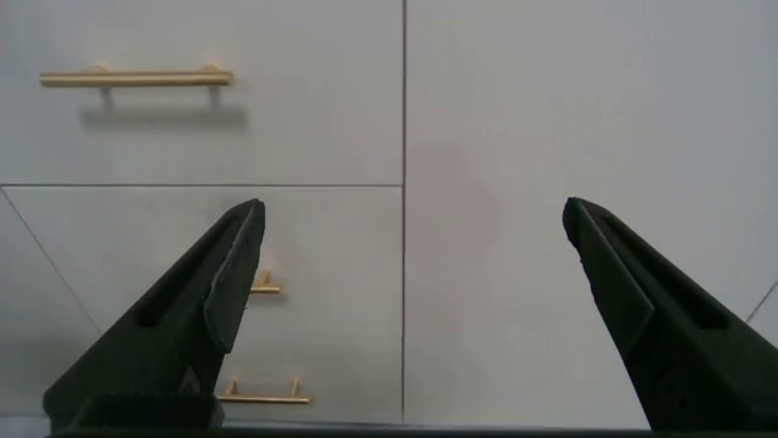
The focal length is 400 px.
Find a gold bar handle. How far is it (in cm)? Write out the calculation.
Pixel: (95, 78)
Opposite edges: (40, 77), (232, 75)
Size in pixels = sqrt((232 - 40)^2 + (77 - 75)^2) = 192 px
Real size: about 14.5 cm
Distance from the camera = focal length * real size / size in pixels = 400 * 14.5 / 192 = 30.2 cm
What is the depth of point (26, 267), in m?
0.47
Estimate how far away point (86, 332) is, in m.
0.55
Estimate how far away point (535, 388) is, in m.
0.66
